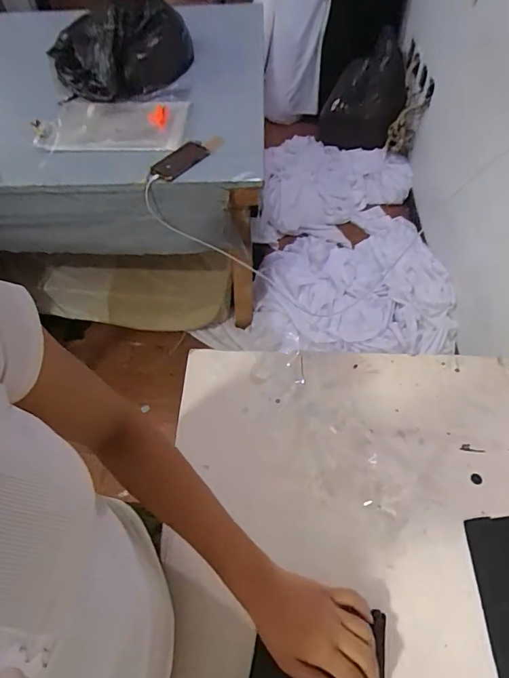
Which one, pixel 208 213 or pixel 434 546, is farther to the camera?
pixel 208 213

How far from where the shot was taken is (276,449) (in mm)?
582

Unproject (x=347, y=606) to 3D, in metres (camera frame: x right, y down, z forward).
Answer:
(0.091, 0.263, 0.433)

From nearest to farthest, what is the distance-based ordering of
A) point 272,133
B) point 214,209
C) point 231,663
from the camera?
point 231,663
point 214,209
point 272,133

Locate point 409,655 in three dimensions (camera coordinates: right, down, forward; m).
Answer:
(0.161, 0.329, 0.457)

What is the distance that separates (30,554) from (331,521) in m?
0.371

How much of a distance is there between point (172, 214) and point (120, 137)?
0.279 metres

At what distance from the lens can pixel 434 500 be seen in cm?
54.2

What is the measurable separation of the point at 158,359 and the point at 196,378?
1.101m

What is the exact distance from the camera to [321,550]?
0.507 m

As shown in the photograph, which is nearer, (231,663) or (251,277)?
(231,663)

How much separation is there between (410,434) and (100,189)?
989 millimetres

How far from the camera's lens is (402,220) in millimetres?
2131

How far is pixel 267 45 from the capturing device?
7.888 ft

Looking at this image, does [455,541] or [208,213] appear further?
[208,213]

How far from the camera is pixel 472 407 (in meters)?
0.619

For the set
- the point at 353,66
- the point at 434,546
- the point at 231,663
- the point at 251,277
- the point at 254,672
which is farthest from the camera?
the point at 353,66

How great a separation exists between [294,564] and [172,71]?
149.8 cm

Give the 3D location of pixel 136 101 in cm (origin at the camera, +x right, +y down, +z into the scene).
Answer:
(-36.8, -74.0, 137.3)

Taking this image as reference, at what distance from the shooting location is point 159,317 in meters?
1.717

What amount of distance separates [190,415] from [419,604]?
1.132 ft

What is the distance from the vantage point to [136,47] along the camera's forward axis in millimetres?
1382

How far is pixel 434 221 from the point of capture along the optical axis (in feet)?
6.242
